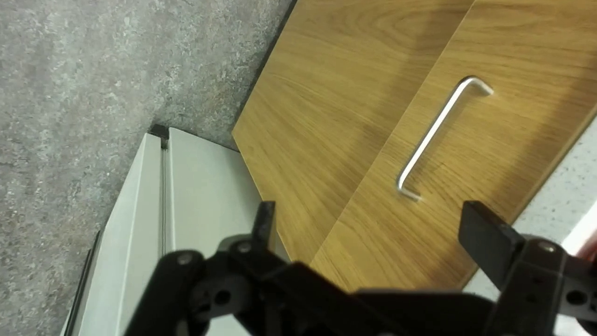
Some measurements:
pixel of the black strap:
can't see any black strap
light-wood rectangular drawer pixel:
476,154
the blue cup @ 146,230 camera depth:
no blue cup in this image
